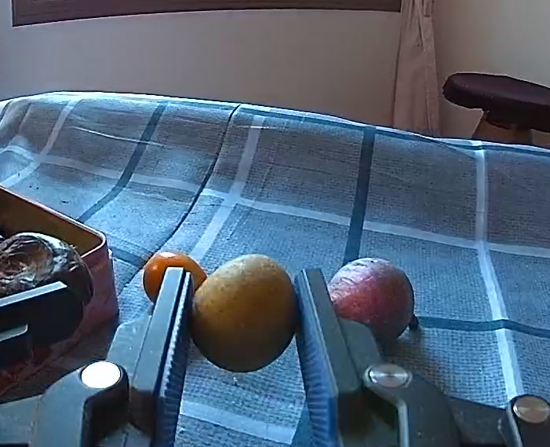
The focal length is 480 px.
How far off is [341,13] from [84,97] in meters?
1.710

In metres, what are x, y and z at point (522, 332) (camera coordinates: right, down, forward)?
(0.156, 0.073, 0.272)

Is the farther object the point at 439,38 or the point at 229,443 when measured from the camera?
the point at 439,38

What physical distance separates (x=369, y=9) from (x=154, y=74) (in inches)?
46.48

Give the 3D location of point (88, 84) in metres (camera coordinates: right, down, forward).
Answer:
(-0.528, -0.385, 1.250)

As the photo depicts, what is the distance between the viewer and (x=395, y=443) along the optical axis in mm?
74

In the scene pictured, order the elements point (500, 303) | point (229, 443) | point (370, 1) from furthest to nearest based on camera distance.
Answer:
point (370, 1)
point (500, 303)
point (229, 443)

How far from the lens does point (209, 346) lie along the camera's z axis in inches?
4.31

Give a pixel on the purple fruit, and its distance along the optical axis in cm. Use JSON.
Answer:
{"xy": [371, 298], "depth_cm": 24.6}

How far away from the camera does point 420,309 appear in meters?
0.299

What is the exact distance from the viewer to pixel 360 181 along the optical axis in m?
0.412

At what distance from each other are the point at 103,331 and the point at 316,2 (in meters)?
1.824

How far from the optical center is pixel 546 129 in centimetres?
177.5

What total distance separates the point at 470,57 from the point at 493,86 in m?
0.522

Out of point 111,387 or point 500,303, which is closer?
point 111,387

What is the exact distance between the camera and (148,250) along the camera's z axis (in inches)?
13.57

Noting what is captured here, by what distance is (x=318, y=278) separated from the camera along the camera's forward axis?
0.118 metres

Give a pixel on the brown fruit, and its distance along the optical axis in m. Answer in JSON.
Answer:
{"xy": [244, 313], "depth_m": 0.107}

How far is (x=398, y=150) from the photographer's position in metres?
0.419
